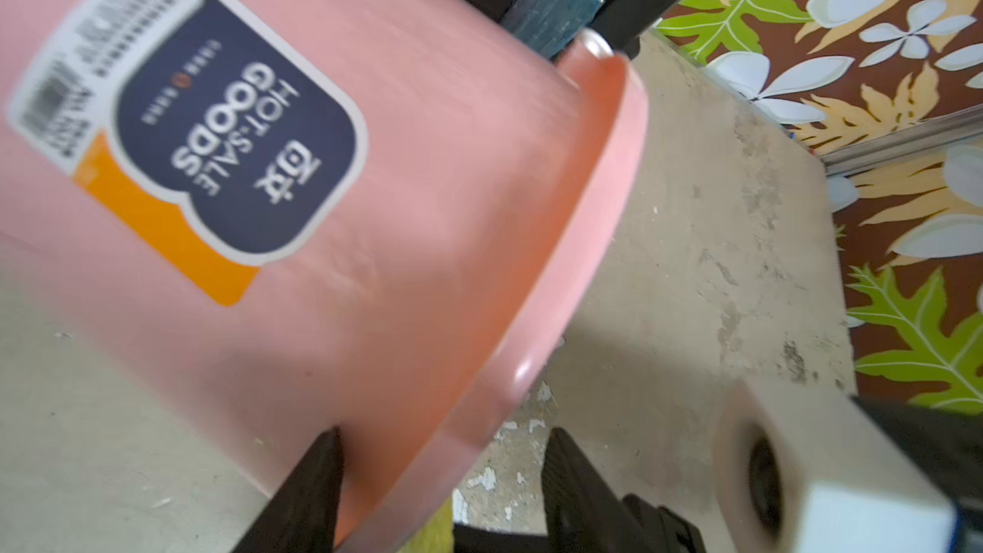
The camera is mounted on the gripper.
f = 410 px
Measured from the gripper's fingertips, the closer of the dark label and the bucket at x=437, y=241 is the bucket.
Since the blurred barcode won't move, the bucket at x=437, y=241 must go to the left in the image to meet it.
